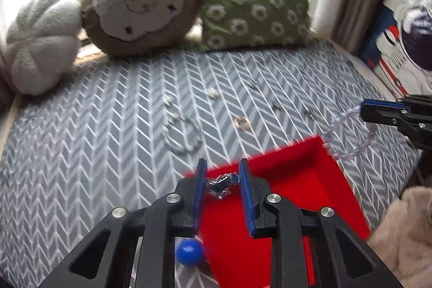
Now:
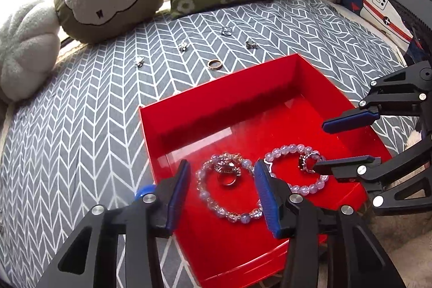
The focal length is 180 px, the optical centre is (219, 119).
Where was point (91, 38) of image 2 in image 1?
[114, 51]
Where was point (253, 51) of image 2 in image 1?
[277, 112]
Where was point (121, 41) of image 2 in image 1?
[146, 64]
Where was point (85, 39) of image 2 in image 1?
[107, 50]
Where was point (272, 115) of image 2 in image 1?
[286, 184]
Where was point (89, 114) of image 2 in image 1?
[113, 146]
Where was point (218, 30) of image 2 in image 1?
[246, 80]
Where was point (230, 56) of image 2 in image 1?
[256, 116]
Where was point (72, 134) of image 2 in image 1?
[94, 163]
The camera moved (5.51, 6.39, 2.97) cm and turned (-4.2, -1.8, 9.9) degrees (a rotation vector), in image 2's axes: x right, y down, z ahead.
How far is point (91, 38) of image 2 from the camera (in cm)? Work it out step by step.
Same point in image 1: (114, 51)
Lens distortion: too large to triangulate
Depth by eye ≈ 36.8 cm
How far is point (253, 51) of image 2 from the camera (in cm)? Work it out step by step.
Same point in image 1: (277, 112)
Lens distortion: too large to triangulate
Depth by eye ≈ 29.6 cm
